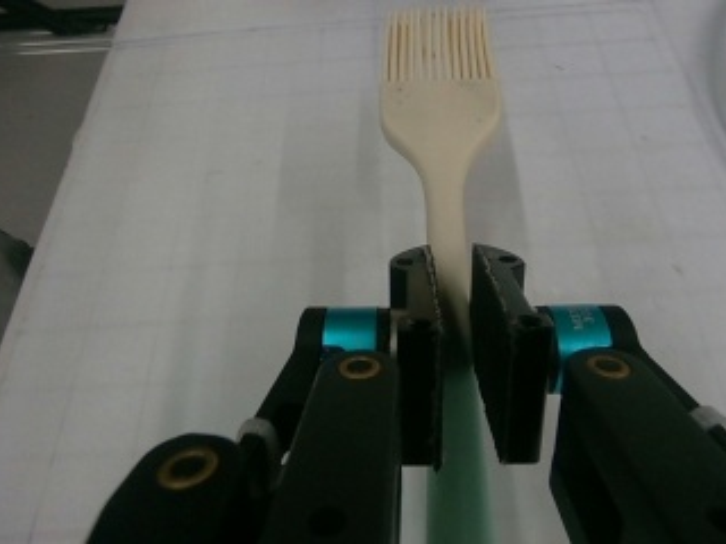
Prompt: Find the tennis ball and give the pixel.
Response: not found

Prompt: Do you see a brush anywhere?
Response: yes

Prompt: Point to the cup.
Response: not in the image

